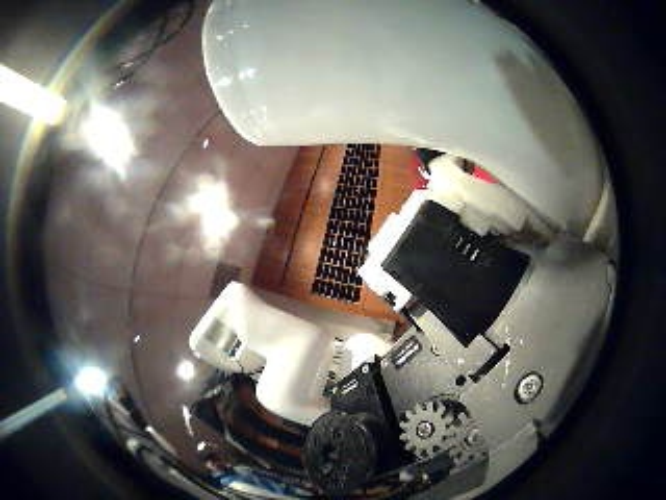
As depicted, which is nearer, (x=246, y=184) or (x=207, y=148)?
(x=207, y=148)

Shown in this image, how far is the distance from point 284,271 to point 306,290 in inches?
23.60

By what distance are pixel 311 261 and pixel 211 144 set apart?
2565mm

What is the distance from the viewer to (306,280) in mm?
3026

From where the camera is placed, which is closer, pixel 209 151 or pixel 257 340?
pixel 257 340

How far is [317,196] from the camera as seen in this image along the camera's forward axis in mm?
3424

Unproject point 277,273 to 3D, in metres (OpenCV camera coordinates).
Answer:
(-1.073, 0.566, 3.076)

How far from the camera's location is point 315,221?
10.875 ft

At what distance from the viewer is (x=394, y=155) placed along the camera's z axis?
320.7cm

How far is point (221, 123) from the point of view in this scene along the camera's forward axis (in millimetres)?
1512

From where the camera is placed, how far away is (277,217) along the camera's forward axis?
3387 millimetres

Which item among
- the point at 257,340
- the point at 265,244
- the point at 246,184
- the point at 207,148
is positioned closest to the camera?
the point at 257,340

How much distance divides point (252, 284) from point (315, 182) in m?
2.621

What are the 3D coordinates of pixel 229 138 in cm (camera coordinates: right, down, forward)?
(-146.2, -155.1, 175.4)

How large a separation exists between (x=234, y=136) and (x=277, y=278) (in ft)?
8.576

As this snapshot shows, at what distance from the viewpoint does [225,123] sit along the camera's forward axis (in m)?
1.577

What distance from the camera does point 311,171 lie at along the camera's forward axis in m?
3.526
